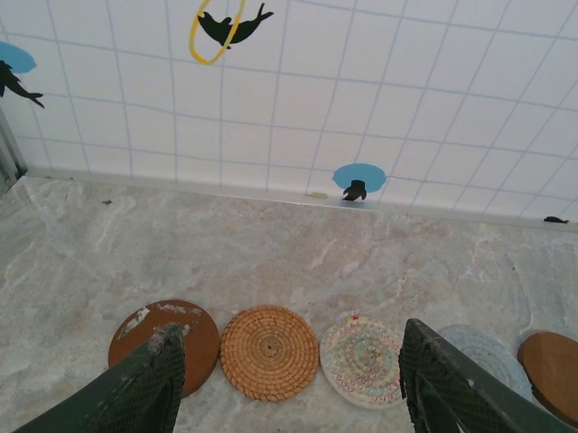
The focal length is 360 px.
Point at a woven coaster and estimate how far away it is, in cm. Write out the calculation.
Pixel: (359, 346)
Opposite edges: (360, 316), (360, 406)
Span in the image = 406 - 316 = 90 px
True span: about 10.1 cm
Depth = focal length * true span / span in the image = 360 * 10.1 / 90 = 40.4 cm
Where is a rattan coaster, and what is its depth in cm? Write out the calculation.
Pixel: (269, 351)
Opposite edges: (220, 353), (318, 353)
Span in the image = 318 - 220 = 98 px
True span: about 10.4 cm
Depth = focal length * true span / span in the image = 360 * 10.4 / 98 = 38.2 cm
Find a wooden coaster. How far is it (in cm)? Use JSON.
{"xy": [548, 354], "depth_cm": 41.2}
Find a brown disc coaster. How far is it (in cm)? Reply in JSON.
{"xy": [200, 328], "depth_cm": 38.1}
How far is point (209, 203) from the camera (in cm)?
55.0
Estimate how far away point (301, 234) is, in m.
0.524
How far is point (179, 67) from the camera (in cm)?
47.9
